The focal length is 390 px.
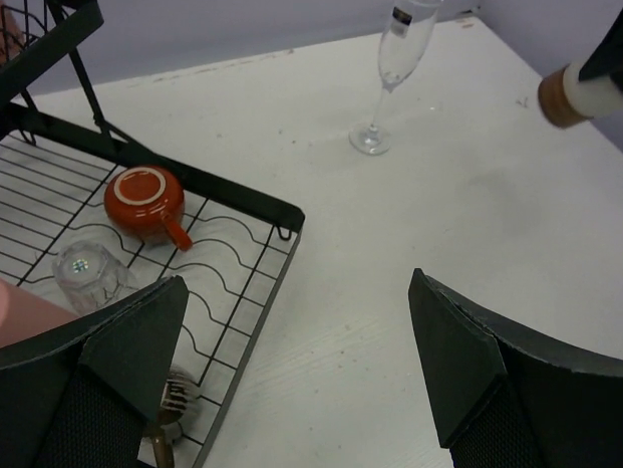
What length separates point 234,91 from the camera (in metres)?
0.62

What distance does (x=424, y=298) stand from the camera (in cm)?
13.1

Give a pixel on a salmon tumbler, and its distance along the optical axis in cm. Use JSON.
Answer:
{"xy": [13, 311], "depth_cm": 26.8}

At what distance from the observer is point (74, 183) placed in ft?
1.62

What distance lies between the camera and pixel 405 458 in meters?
0.38

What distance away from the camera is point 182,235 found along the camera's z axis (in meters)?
0.42

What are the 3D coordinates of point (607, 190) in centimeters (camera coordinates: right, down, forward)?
(47.1, -6.9, 61.1)

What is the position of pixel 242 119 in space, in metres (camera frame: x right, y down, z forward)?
(-0.105, -0.173, 0.594)

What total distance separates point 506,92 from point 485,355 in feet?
2.49

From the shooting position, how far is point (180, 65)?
0.67m

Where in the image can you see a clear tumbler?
[86, 276]

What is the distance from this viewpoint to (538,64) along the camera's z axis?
80.2cm

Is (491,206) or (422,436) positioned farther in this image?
(491,206)

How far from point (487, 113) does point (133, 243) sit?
595 millimetres

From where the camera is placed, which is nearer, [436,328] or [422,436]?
[436,328]

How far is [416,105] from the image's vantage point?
65.8 centimetres

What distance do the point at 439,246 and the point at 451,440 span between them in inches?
17.19

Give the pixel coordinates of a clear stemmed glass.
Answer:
(394, 70)

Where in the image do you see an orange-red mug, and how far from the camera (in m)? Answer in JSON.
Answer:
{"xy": [143, 201], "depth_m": 0.401}

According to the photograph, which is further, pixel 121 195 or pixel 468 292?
pixel 468 292

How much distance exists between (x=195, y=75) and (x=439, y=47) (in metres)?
0.47
